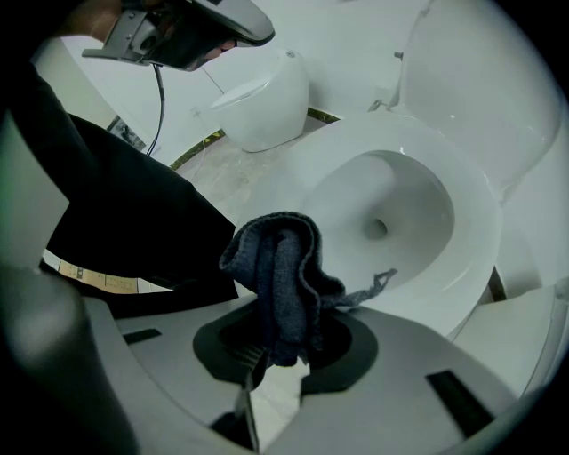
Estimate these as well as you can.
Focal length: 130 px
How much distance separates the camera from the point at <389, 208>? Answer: Around 13.3 inches.
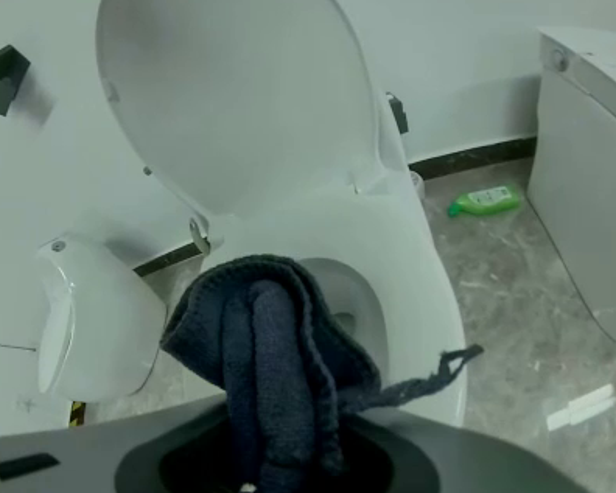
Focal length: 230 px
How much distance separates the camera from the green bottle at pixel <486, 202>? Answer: Around 25.9 inches.
